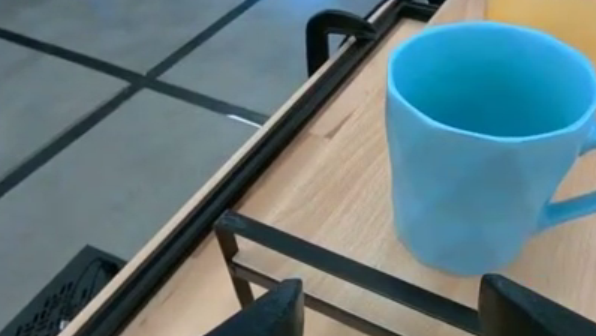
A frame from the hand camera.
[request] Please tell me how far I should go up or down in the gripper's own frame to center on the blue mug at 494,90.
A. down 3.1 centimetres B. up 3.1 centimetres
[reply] B.
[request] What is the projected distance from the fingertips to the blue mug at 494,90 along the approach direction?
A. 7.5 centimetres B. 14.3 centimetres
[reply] B.
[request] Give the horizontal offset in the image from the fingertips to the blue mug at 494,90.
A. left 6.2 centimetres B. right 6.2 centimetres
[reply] B.
